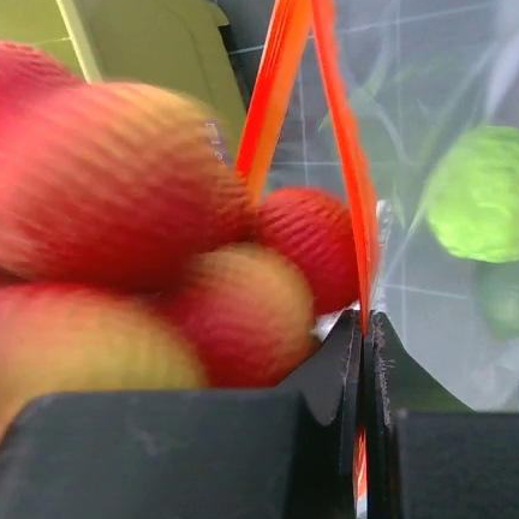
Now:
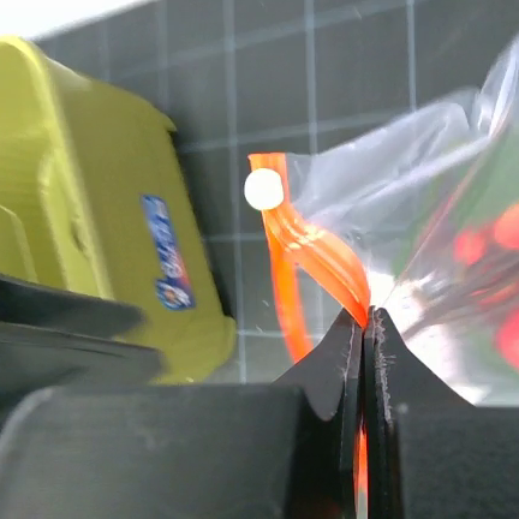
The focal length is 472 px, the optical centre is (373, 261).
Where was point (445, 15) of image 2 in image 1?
out of view
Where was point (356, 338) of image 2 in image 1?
on the gripper
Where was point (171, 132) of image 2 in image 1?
[220, 26]
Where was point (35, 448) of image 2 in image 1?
on the gripper
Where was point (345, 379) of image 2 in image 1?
on the gripper
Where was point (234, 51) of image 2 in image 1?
out of view
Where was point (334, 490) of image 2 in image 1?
on the gripper
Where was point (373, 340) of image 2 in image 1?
on the gripper
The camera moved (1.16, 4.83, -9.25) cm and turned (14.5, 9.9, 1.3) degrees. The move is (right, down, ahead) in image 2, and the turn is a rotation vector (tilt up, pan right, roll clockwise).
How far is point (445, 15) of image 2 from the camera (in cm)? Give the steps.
Same point in image 1: out of view, so can't triangulate
Depth by eye: about 42.2 cm
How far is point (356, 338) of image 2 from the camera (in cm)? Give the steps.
Same point in image 1: it moves with the camera, so can't triangulate
Depth by eye: about 11.5 cm
